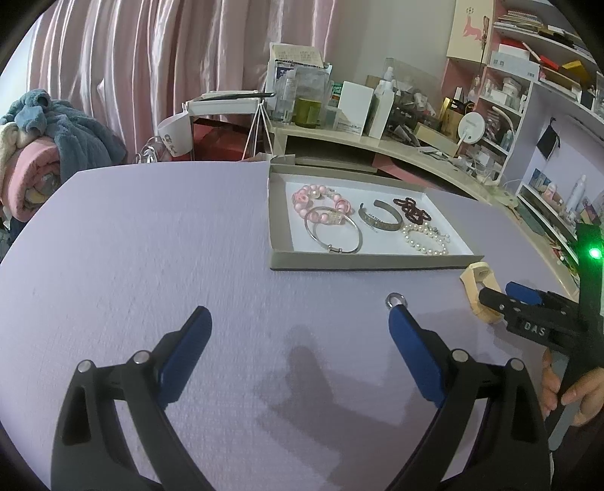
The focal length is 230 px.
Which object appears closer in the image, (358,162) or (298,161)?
(298,161)

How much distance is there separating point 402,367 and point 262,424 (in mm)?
122

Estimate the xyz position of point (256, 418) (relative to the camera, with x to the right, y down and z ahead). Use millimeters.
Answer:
(-30, 116, 123)

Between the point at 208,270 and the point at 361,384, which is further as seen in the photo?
the point at 208,270

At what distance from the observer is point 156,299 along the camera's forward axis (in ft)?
0.573

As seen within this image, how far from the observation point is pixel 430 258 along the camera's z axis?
9.54 inches

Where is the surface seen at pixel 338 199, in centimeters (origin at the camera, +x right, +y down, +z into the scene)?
(5.3, -6.8, 32.8)

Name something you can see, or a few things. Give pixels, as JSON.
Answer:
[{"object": "ring", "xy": [395, 301]}]

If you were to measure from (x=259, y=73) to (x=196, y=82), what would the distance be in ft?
0.912

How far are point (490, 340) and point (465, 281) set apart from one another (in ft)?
0.276

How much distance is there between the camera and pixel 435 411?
0.132m

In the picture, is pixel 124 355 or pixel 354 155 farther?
pixel 354 155

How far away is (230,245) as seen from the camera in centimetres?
24.0

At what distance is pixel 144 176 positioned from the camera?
32.5 centimetres

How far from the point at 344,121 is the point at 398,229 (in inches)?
23.47

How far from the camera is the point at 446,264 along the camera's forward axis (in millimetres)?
255

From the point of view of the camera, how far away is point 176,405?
0.116m

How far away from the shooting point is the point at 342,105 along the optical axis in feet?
2.278
